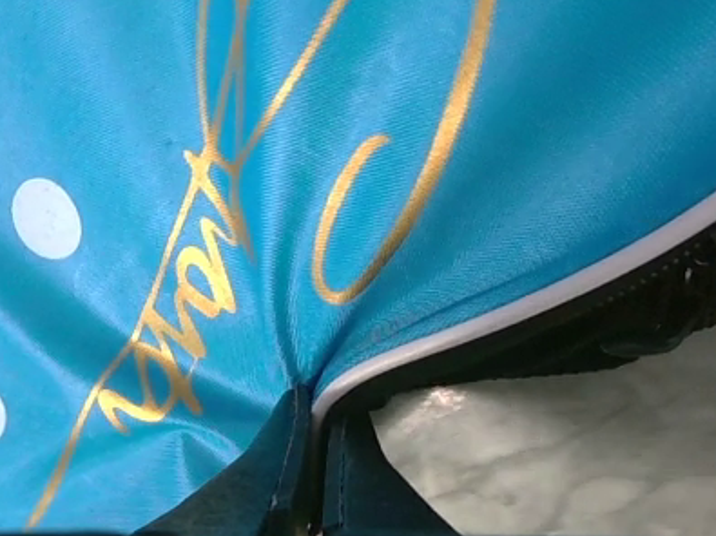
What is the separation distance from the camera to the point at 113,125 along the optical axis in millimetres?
156

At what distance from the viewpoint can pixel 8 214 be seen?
18.1 centimetres

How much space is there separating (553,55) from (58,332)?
0.459ft

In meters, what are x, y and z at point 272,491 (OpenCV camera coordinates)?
(-0.011, 0.029, 0.090)

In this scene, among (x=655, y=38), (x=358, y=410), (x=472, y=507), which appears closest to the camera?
(x=655, y=38)

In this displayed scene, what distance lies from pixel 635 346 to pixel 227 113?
0.288 ft

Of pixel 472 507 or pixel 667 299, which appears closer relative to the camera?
pixel 667 299

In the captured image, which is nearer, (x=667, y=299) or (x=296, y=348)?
(x=667, y=299)

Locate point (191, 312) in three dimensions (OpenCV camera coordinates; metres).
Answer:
(-0.038, 0.010, 0.162)

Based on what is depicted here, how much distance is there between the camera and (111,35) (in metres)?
0.150

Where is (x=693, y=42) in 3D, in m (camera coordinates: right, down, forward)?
(0.049, -0.033, 0.106)

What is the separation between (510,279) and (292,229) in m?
0.043

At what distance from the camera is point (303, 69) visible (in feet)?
0.427

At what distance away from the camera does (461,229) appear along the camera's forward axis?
0.411ft

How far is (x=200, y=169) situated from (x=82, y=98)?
0.034m

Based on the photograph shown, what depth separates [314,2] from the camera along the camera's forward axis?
0.412 ft

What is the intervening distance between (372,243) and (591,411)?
54mm

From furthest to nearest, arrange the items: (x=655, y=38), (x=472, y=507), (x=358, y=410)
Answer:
1. (x=472, y=507)
2. (x=358, y=410)
3. (x=655, y=38)

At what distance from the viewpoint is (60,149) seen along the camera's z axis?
0.166 meters

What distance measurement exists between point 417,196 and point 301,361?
43 mm

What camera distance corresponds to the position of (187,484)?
0.179 meters

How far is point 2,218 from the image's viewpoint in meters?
0.182

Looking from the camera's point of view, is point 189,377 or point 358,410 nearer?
point 358,410
